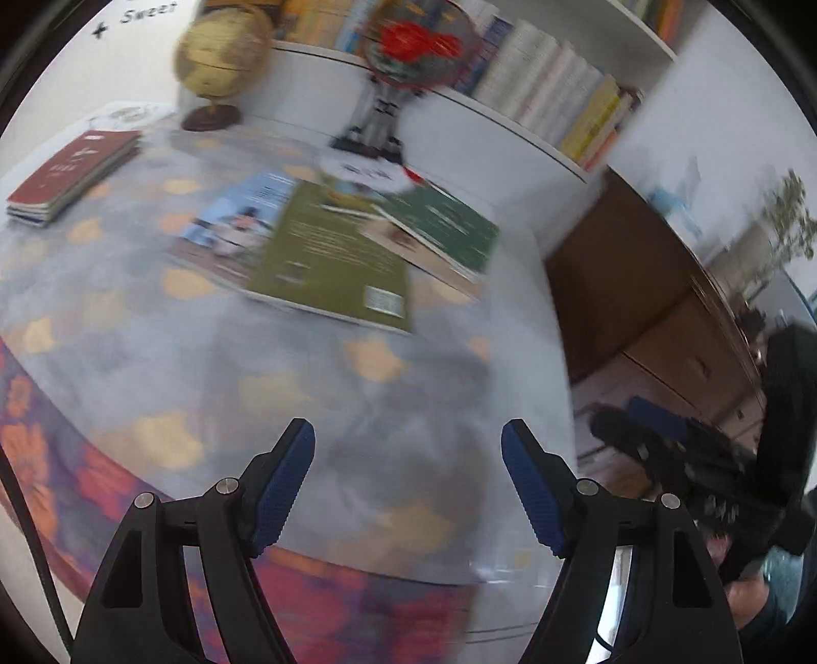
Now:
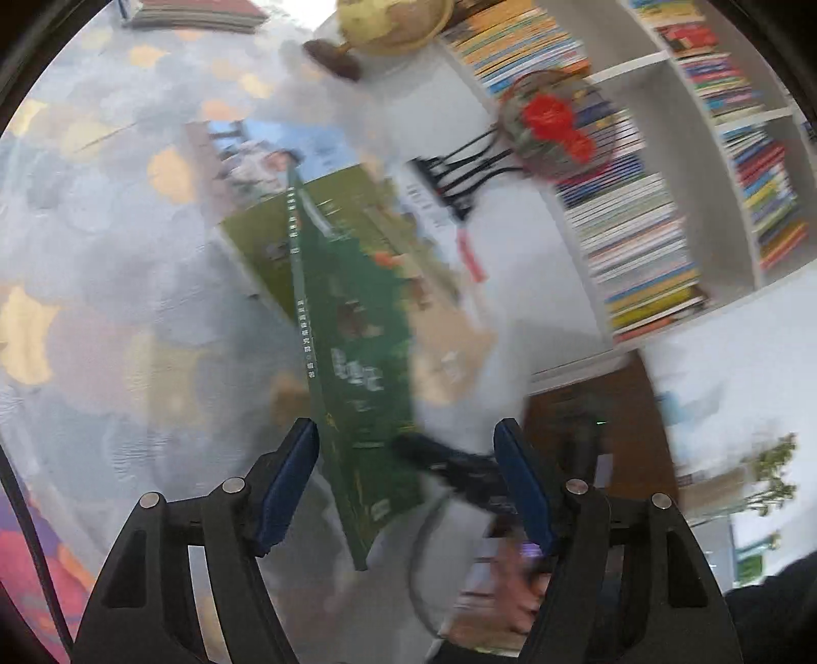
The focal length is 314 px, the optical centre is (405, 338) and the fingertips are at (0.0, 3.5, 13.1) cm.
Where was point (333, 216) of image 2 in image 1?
[310, 229]
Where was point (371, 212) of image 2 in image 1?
[330, 204]
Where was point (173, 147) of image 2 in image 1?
[170, 267]
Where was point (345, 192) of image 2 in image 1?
[303, 205]
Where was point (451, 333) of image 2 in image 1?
[446, 247]
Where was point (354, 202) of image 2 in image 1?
[314, 207]
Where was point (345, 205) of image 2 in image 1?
[310, 214]
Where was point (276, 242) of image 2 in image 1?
[288, 272]
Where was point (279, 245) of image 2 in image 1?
[291, 272]
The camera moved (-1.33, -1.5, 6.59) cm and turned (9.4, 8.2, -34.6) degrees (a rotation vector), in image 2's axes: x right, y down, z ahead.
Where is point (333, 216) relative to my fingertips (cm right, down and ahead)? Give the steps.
In image 1: (310, 229)
Lens distortion: too large to triangulate
Depth by eye ≈ 25.0 cm
Right of the camera ≈ -6.2 cm
Down from the camera ≈ -10.5 cm
Offset = (right, down, depth) - fingertips = (-6.2, -10.5, 25.0) - (0.0, 3.5, 13.1) = (-6.2, -14.0, 11.9) cm
Would closing now pinch that exact spot? no
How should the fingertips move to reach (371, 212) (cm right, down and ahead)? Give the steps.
In image 1: (330, 204)
Lens distortion: too large to triangulate
Depth by eye ≈ 29.4 cm
Right of the camera ≈ -3.4 cm
Down from the camera ≈ -12.6 cm
Offset = (right, down, depth) - fingertips = (-3.4, -12.6, 29.4) - (0.0, 3.5, 13.1) = (-3.4, -16.1, 16.3) cm
Would closing now pinch that exact spot? no
